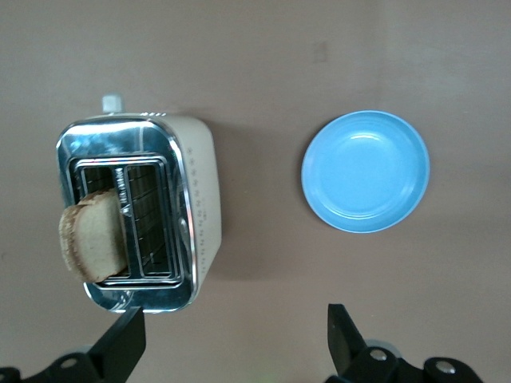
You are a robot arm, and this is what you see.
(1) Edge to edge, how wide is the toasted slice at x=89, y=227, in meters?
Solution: It's about 0.071 m across.
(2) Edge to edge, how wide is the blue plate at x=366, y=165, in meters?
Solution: It's about 0.199 m across.
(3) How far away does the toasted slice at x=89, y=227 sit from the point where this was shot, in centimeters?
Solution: Close to 33.9 cm.
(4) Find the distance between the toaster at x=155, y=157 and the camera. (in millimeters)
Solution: Somewhere near 340 mm.
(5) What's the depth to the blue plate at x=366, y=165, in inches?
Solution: 19.8 in from the camera.
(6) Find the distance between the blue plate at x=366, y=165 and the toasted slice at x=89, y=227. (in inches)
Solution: It's about 16.0 in.
